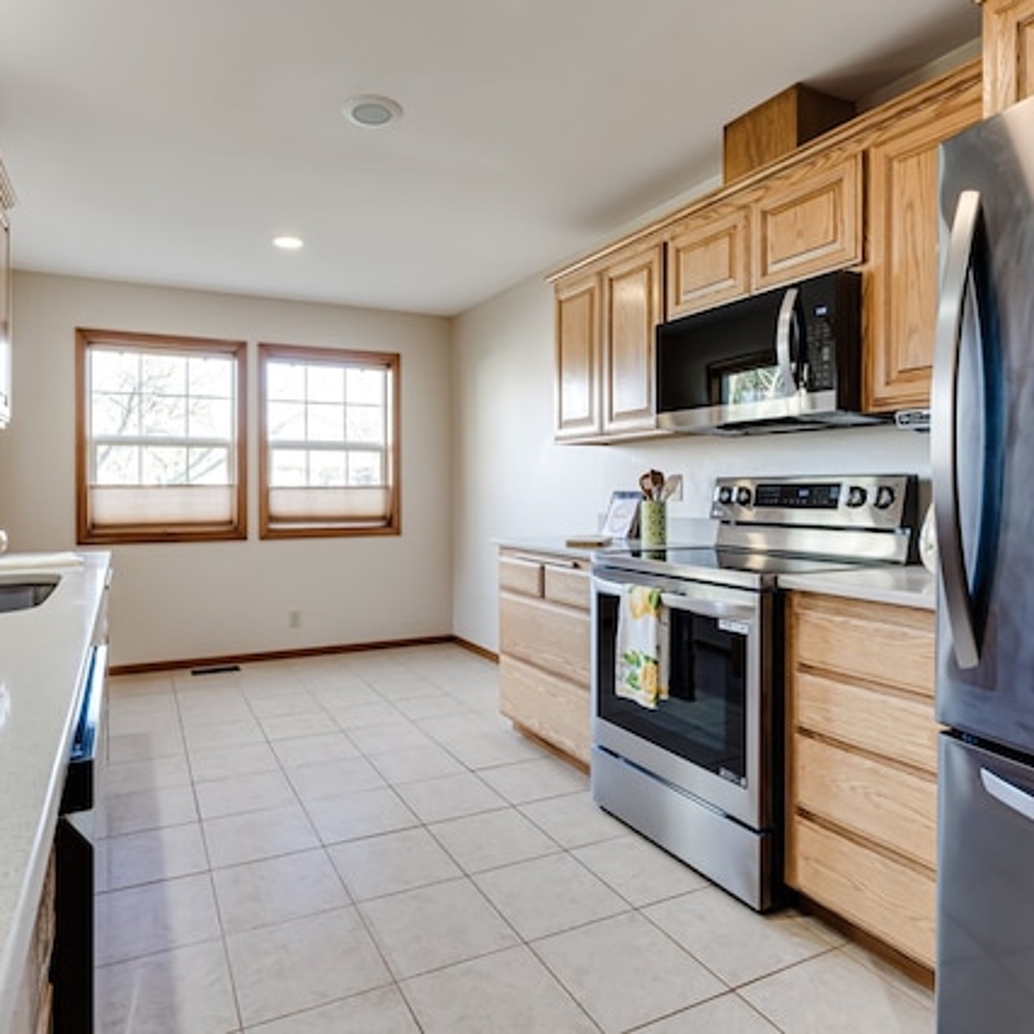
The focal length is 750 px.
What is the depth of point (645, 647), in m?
2.369
